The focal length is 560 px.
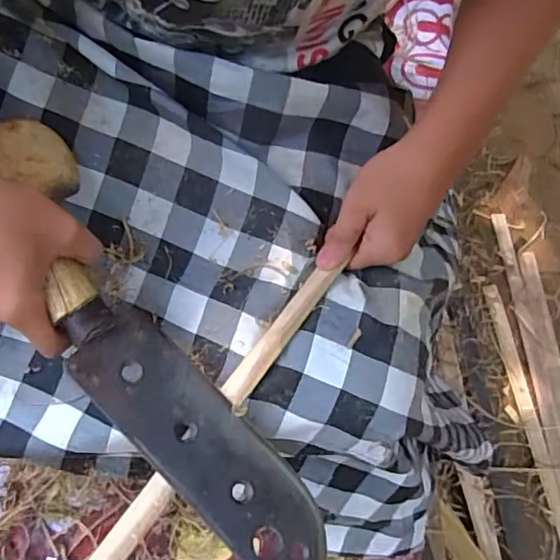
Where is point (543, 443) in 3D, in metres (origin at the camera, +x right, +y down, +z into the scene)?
(0.481, 0.300, 1.091)

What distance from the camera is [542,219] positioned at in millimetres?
1192

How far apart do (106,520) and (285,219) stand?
342 millimetres

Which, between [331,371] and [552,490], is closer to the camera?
[331,371]

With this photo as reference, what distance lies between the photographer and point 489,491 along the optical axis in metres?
1.045

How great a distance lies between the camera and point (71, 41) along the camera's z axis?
410 mm

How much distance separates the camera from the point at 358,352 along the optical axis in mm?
410

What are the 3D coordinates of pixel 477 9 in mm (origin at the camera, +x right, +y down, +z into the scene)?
(130, -181, 385)

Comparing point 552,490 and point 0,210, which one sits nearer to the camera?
point 0,210

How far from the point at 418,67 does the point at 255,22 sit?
1.208ft

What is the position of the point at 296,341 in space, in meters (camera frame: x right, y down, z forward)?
(0.011, 0.044, 0.410)

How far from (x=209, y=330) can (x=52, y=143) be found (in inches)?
7.12

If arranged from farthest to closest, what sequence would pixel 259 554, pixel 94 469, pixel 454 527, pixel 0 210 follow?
pixel 454 527 > pixel 94 469 > pixel 259 554 > pixel 0 210

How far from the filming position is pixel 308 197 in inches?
17.56

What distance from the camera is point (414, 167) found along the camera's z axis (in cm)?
40.1

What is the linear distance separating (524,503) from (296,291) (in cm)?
85.8

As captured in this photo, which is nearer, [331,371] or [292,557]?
[292,557]

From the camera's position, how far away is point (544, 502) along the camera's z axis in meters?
1.062

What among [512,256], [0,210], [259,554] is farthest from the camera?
[512,256]

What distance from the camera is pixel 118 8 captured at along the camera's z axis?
1.215 feet

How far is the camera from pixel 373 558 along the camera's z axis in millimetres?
587

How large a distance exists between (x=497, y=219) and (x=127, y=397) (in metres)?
1.003

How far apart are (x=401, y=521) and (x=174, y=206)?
0.375 metres
